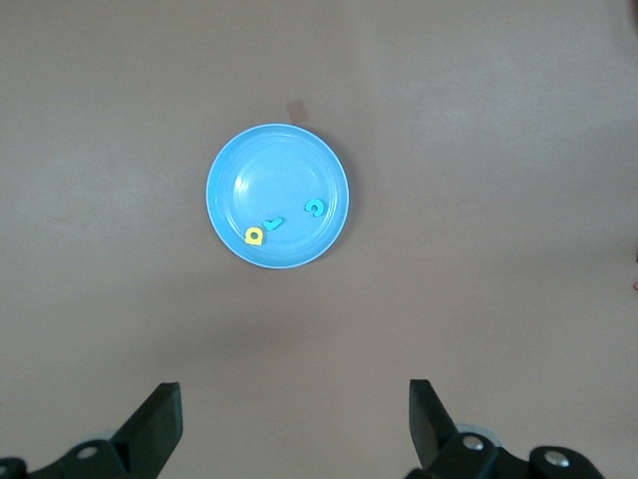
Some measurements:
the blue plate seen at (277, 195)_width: 19.5 cm.
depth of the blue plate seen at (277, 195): 54.6 cm.
